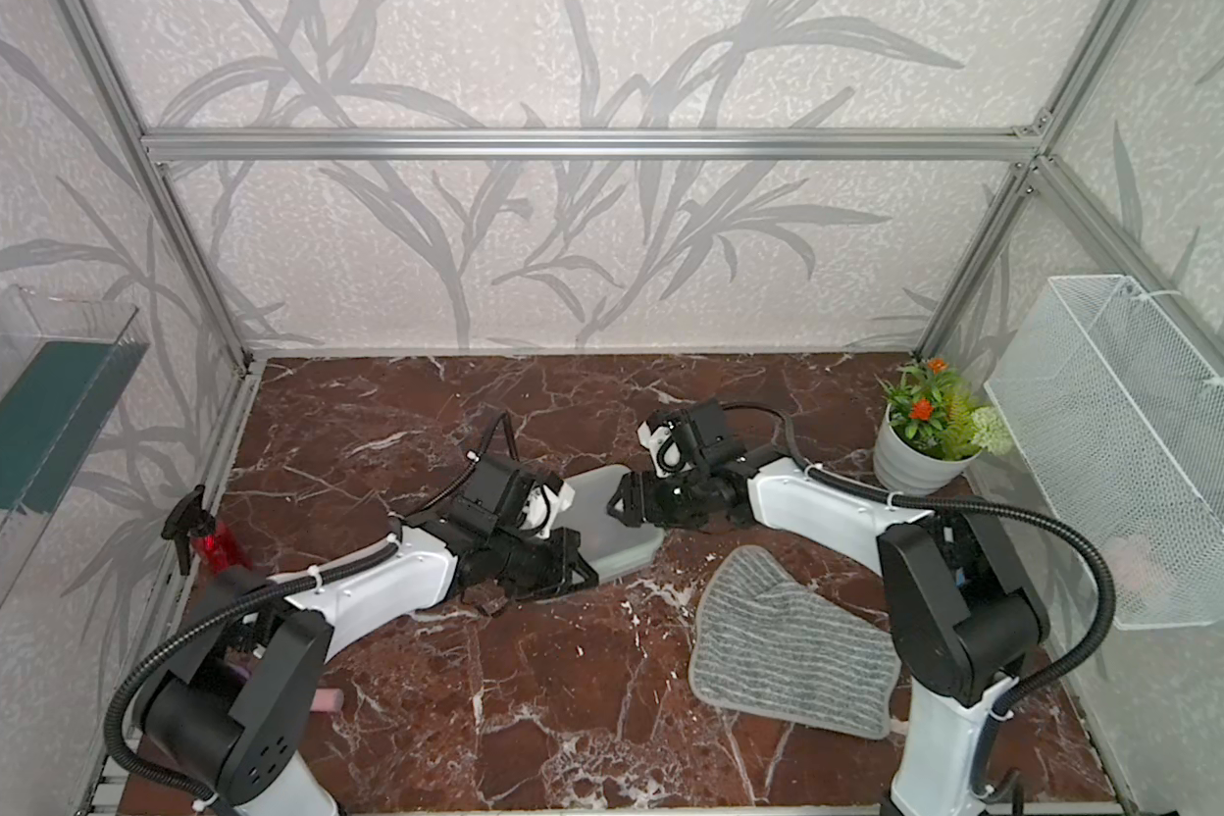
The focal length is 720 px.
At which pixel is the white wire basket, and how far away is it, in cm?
(1190, 509), 62.4 cm
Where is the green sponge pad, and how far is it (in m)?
(33, 444), 0.641 m
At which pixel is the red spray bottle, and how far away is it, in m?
(191, 528), 0.857 m
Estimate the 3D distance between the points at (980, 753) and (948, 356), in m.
0.813
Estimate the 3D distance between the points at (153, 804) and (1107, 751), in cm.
111.1
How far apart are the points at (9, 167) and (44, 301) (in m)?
0.141
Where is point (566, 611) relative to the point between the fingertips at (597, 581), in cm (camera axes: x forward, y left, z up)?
7.5, 3.6, -5.6
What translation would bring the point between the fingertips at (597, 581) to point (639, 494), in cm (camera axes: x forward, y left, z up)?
0.3, -5.1, 10.3
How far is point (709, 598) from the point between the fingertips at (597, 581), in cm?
17.7
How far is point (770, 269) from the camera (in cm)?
114.9
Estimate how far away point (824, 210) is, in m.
1.058
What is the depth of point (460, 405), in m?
1.165
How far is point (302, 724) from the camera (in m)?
0.489
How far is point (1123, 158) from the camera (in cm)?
85.0
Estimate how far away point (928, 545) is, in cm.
52.2
